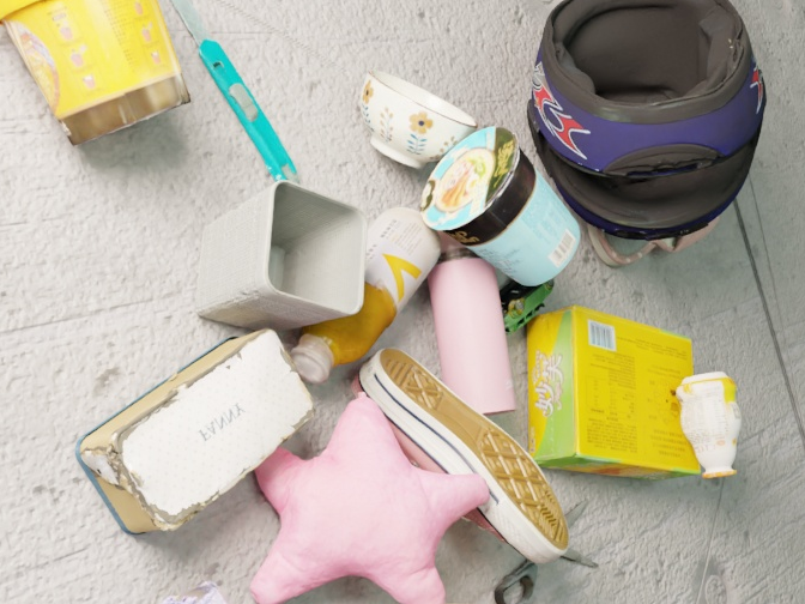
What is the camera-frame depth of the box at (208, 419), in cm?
82.2
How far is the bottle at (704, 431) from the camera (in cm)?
116.0
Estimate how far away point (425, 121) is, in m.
0.99
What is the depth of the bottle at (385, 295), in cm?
95.0
